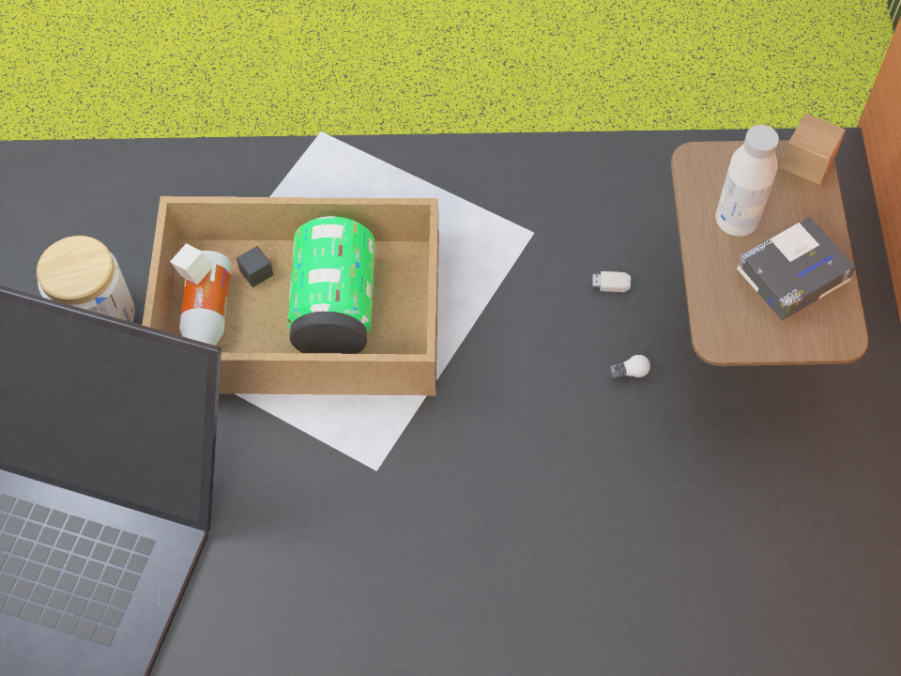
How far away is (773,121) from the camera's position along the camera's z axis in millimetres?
2570

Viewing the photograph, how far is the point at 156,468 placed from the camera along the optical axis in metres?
1.339

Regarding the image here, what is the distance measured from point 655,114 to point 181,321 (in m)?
1.372

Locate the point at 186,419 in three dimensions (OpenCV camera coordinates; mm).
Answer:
(-249, 77, 1298)

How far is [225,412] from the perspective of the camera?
4.731 feet

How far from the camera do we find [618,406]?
1.443m

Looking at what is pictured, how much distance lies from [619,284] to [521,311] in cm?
11.1

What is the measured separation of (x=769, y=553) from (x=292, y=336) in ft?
1.731

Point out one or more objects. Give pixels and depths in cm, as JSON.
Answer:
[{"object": "box", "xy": [796, 268], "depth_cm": 134.0}, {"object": "plug", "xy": [612, 282], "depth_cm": 150.4}]

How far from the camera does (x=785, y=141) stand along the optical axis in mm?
1449

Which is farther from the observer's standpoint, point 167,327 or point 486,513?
point 167,327

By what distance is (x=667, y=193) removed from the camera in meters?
1.576

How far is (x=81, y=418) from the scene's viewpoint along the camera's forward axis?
4.374 feet

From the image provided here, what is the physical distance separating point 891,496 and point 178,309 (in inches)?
30.45

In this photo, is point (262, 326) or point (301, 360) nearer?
point (301, 360)

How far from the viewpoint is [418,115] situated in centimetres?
258.2

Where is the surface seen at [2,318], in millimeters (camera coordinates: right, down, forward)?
(-422, -18, 1297)
